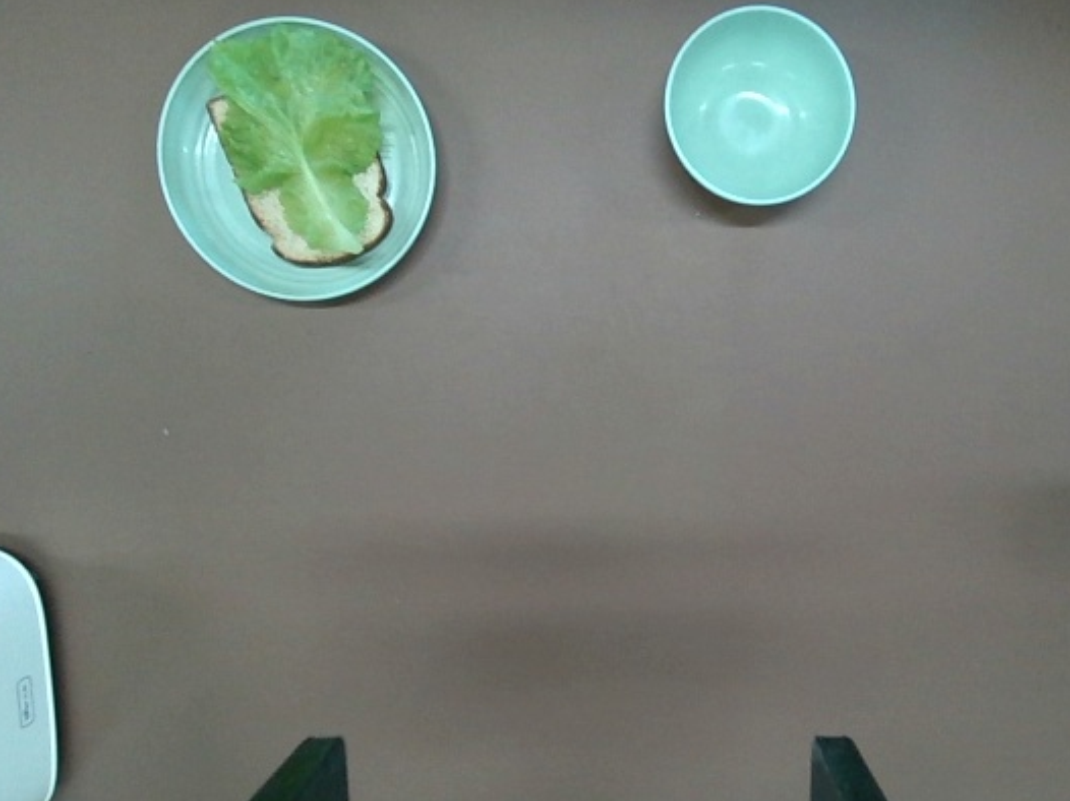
With the camera turning leftward, would whatever is at the centre of the current view leave the shot later or earlier than the green bowl at column 757, row 90?
later
If the green bowl at column 757, row 90 had to be moved to sit on the centre marker, should it go right or left?
left
